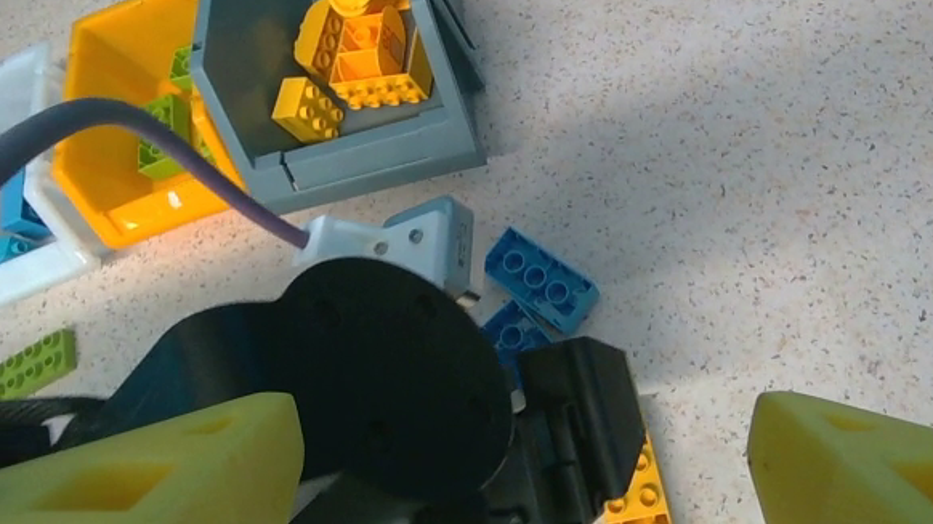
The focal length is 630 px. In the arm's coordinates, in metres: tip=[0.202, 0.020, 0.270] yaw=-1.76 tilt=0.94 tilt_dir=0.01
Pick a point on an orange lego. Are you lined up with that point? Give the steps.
Orange lego: at (306, 112)
Going straight down, the gripper lands at: (634, 464)
Offset right in the picture ≈ -0.206 m
Offset up in the picture ≈ 0.224 m
Picture right, in the arm's axes = (cos(yaw), sin(yaw)) = (cos(-1.76), sin(-1.76)) = (-0.188, -0.982)
Picture up, in the arm's axes = (-sin(yaw), cos(yaw)) = (0.982, -0.188)
Move = offset right · picture right + offset up · picture up = -0.206 · (-0.188, -0.982) + 0.224 · (0.982, -0.188) = (0.259, 0.160) m
New position = tip + move = (0.202, 0.020) + (0.259, 0.160) = (0.461, 0.180) m
Length of the move = √(0.259² + 0.160²) = 0.304 m
Lined up (within 0.02 m)? 0.304 ≥ 0.02, so no
